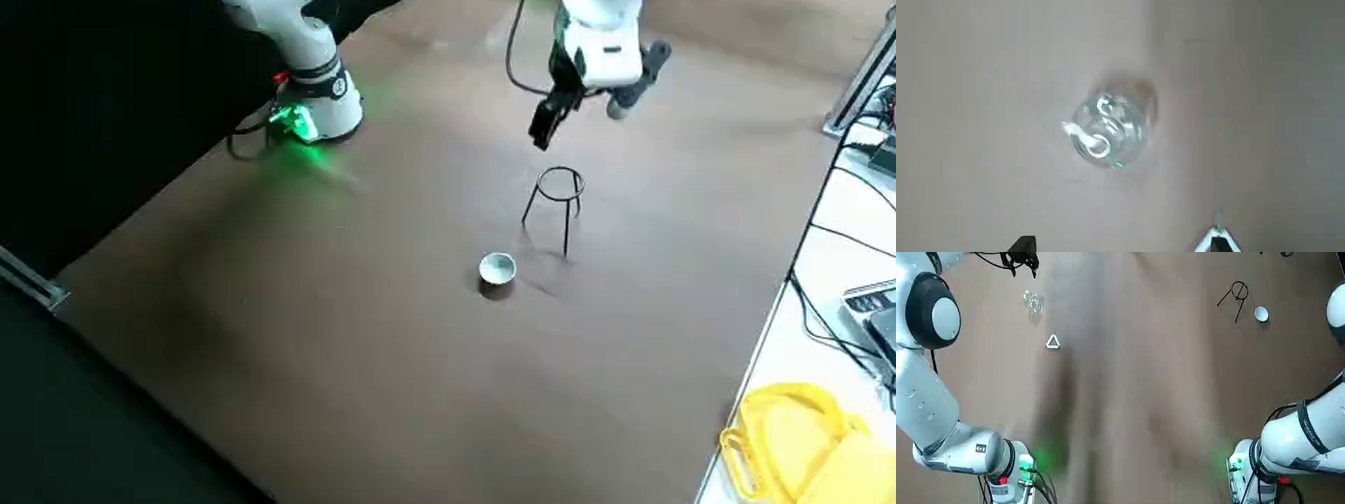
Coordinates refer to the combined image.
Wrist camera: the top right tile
Operator: Under 500 millimeters from my fingertips to the triangle located at (x=1201, y=248)?
Robot: Yes.
Operator: Is the lamp located at (x=1108, y=130) on the gripper's right or left side? Answer in a sentence.
Robot: To grasp the lamp located at (x=1108, y=130), the jaws have to slide left.
Operator: What distance along the pointing axis separates the jaws from the lamp located at (x=1108, y=130)? Roughly is fine. Answer in a sentence.
Robot: Moving straight along its axis, the tool tip reaches the level of the lamp located at (x=1108, y=130) after 131 millimeters.
